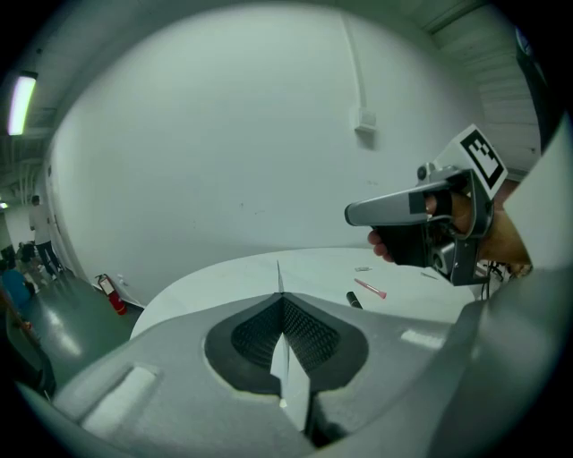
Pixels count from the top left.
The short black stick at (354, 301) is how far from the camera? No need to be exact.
Around 335 mm.

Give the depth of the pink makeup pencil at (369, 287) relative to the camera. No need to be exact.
Around 397 mm.

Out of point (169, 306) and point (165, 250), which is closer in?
Point (169, 306).

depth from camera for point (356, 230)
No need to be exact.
Around 626 mm.

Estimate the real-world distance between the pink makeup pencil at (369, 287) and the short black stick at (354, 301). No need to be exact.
Around 107 mm.

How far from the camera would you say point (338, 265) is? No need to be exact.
Around 522 mm.

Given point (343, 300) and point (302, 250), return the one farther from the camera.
Point (302, 250).

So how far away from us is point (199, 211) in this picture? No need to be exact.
Around 540 mm.

